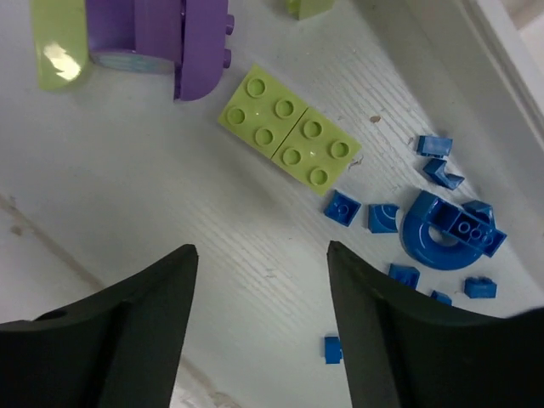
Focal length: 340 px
> Rotate this image 180 degrees: would the lime-green studded brick near (318, 150) then appear higher than the purple lego near (137, 36)?
yes
> Suppose the purple lego near (137, 36) stays put and the gripper edges right from the camera's view. Does the gap between them shrink?
no
> Filling the blank in 'the purple lego near (137, 36) is to the ___ of the lime-green studded brick near (318, 150)', which word makes it false, right or left?
right
